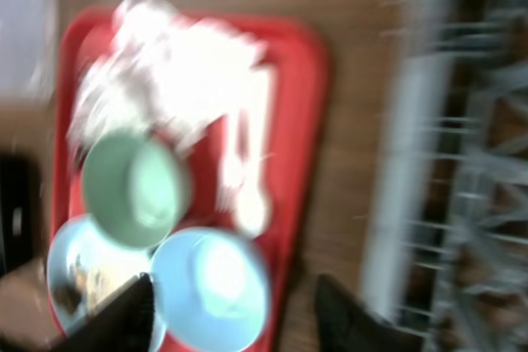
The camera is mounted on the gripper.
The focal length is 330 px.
Prompt: Give me the width of the bowl seen at (136, 177), please.
Response: About 4.6 in.

